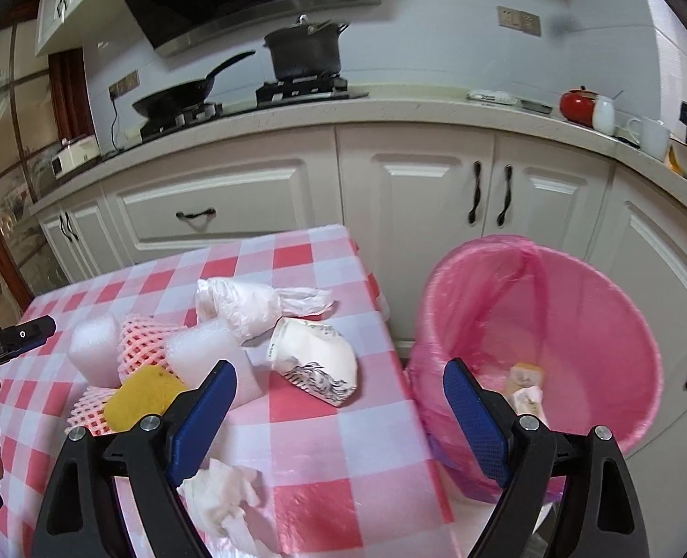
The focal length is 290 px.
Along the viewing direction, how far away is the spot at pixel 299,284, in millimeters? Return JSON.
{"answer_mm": 360}

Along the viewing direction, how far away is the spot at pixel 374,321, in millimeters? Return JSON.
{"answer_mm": 299}

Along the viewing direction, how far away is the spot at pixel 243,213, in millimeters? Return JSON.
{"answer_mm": 621}

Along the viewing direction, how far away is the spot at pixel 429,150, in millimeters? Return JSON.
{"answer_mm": 472}

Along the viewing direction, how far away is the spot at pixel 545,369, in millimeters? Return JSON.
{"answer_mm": 302}

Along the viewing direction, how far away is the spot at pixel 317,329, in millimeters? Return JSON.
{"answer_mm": 232}

